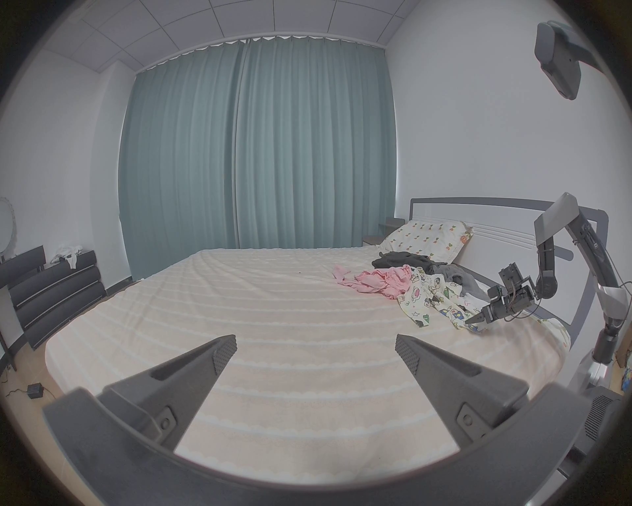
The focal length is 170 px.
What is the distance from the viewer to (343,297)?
657 mm

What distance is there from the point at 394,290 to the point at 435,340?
261 mm

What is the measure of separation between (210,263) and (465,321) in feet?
4.50

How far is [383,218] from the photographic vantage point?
186.9 cm

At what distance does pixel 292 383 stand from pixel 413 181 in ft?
5.73

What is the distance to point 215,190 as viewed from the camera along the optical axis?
1.47 metres

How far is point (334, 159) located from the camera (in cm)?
155.9

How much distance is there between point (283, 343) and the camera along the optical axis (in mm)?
417

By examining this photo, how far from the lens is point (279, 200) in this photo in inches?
62.74

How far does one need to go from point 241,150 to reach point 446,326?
6.331 feet

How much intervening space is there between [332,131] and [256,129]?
757mm

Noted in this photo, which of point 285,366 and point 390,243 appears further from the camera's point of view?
point 390,243

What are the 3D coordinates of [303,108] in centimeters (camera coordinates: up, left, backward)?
(143.0, 11.7, -138.8)

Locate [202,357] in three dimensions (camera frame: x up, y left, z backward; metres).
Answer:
(-0.047, 0.050, -0.060)

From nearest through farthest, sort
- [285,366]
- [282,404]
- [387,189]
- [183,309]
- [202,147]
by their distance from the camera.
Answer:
[282,404], [285,366], [183,309], [202,147], [387,189]

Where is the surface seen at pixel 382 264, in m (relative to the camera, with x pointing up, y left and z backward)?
(-0.057, -0.323, -0.779)

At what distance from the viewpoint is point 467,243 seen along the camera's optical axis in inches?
32.59

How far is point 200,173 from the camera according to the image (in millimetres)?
1409

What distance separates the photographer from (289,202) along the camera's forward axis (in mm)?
1605

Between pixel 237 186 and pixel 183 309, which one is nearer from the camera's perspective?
pixel 183 309

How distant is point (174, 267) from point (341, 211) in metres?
1.54

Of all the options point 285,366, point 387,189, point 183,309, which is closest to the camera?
point 285,366

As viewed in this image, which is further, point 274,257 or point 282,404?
point 274,257
